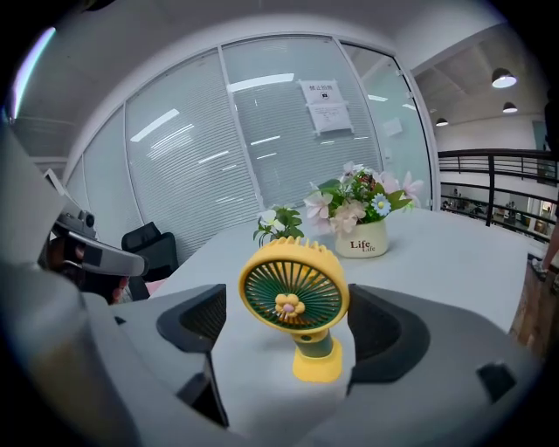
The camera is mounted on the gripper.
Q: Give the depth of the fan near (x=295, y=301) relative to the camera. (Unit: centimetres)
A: 6.3 centimeters.
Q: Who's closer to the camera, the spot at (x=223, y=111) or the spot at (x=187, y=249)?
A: The spot at (x=223, y=111).
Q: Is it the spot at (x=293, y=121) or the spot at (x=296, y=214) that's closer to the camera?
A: The spot at (x=296, y=214).
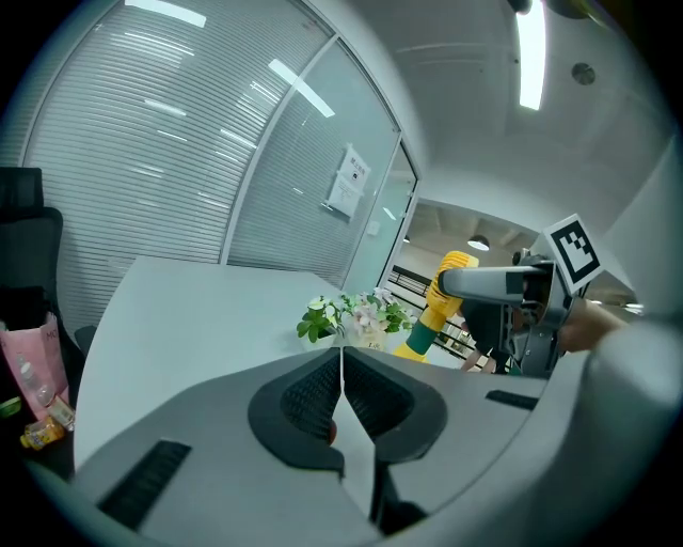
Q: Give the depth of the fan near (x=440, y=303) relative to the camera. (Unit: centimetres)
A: 16.2 centimeters.
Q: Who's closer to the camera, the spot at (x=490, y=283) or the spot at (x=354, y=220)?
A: The spot at (x=490, y=283).
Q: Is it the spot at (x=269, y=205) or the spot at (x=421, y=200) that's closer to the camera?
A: The spot at (x=269, y=205).
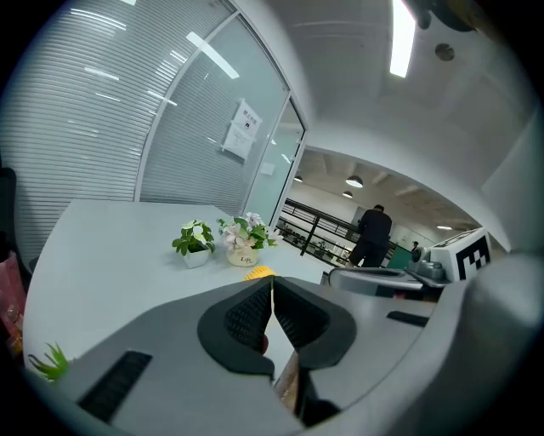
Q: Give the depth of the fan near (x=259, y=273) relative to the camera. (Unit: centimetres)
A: 24.5 centimeters.
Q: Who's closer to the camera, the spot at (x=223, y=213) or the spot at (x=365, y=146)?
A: The spot at (x=223, y=213).
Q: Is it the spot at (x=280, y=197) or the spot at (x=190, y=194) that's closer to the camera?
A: The spot at (x=190, y=194).
